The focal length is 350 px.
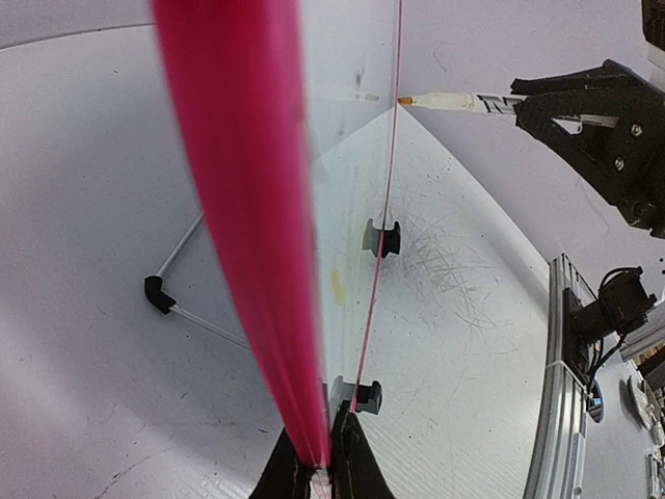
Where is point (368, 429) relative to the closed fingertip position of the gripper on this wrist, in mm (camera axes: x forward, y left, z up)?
(134, -32, -82)

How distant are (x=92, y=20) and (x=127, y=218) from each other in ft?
1.026

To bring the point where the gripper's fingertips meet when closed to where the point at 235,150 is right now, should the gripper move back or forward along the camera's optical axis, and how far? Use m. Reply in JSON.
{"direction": "back", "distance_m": 0.051}

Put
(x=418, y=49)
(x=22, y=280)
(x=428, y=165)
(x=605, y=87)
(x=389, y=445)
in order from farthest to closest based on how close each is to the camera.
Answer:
(x=418, y=49) > (x=428, y=165) > (x=389, y=445) > (x=22, y=280) > (x=605, y=87)

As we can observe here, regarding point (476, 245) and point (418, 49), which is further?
point (418, 49)

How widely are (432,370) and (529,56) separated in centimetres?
55.2

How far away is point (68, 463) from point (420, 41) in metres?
0.747

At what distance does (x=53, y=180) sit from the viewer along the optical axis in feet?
0.666

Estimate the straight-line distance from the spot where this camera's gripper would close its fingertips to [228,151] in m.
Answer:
0.082

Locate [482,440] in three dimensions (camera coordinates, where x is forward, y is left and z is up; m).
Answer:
(0.273, -0.149, -0.184)

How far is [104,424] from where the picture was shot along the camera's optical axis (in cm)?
14.7

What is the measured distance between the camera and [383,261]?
0.338 m

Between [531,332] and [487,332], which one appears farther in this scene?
[531,332]

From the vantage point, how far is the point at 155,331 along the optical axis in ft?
0.637

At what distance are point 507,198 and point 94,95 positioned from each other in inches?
26.62

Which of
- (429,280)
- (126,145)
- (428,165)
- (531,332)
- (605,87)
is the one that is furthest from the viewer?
(428,165)

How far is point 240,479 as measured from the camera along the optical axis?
168 millimetres

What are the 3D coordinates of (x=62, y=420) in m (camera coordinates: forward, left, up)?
(0.135, 0.138, -0.094)

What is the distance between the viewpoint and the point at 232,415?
0.622ft

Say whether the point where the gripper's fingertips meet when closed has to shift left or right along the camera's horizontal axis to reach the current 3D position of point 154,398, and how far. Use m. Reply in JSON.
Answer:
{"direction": "left", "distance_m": 0.096}

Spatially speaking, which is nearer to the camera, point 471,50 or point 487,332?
point 487,332

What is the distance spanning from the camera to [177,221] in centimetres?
24.4

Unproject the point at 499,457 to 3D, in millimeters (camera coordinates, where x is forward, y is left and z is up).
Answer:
(269, -169, -207)

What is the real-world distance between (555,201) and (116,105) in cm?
70.3

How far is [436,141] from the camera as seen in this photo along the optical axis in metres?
0.614

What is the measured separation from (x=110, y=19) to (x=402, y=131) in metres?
0.469

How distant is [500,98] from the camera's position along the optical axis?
0.480ft
